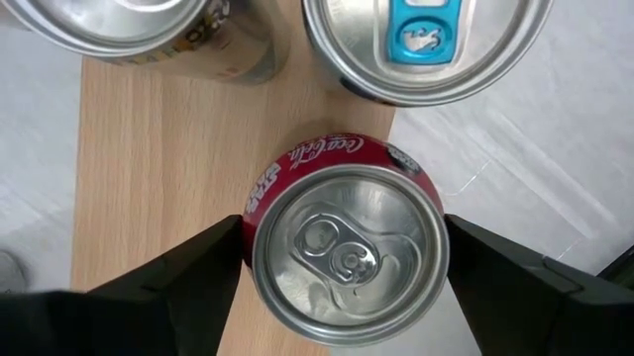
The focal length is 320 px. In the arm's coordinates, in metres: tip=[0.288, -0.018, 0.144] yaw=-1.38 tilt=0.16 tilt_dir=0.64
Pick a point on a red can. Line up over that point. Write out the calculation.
Red can: pixel (342, 251)
Going straight down, the gripper lands at: (347, 232)
Gap right in the picture ≈ -0.002 m
Gap up in the picture ≈ 0.001 m
Picture right, in the arm's axes = (cos(yaw), sin(yaw)) = (cos(-1.38), sin(-1.38)) = (0.190, -0.982)
Picture up, in the arm's axes = (-sin(yaw), cos(yaw)) = (0.982, 0.190)
Move = gap right × picture right + gap up × picture up = -0.002 × (0.190, -0.982) + 0.001 × (0.982, 0.190) = (0.001, 0.002) m
Target = tip + move = (0.288, -0.018) + (0.001, 0.002) = (0.289, -0.016) m
Distance to move = √(0.001² + 0.002²) = 0.002 m
Lined up already (within 0.02 m)? 0.002 < 0.02, so yes
